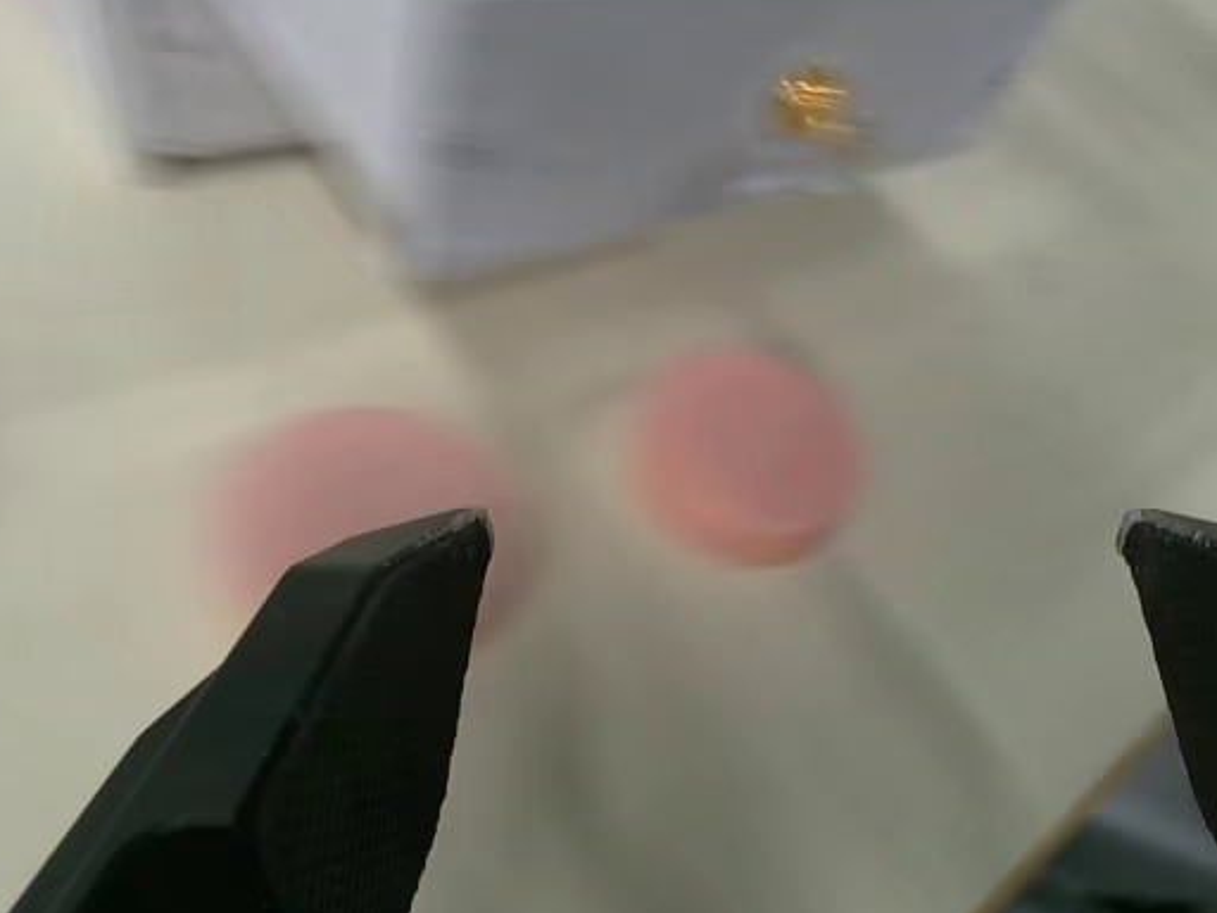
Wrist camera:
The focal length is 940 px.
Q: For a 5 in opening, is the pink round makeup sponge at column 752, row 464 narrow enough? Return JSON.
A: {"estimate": true}
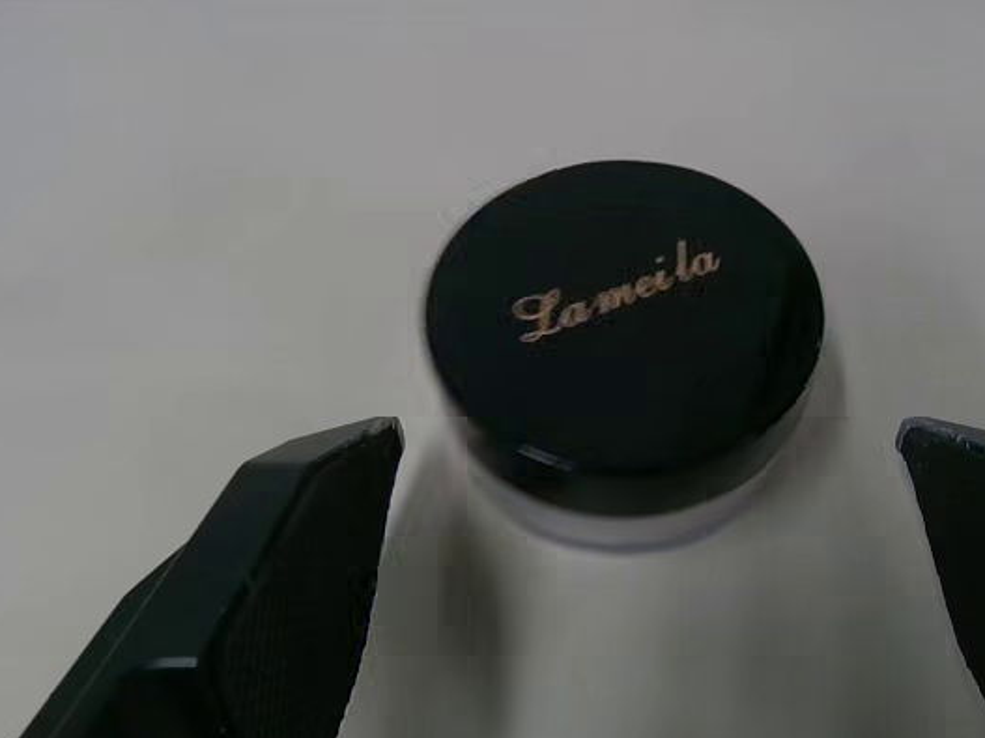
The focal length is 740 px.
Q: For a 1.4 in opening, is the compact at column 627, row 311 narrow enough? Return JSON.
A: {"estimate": false}
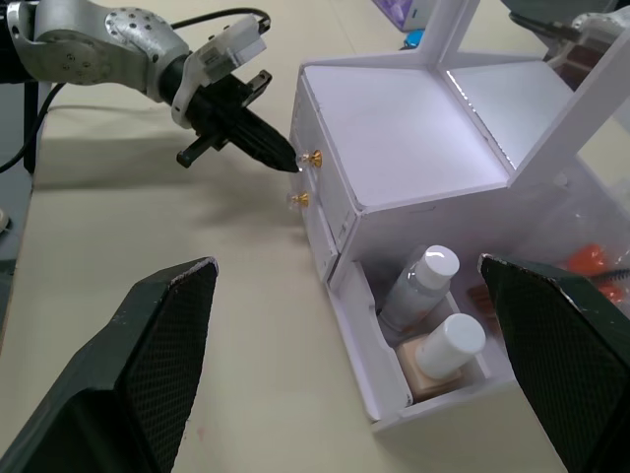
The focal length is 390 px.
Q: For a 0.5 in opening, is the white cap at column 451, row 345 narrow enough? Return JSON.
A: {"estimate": false}
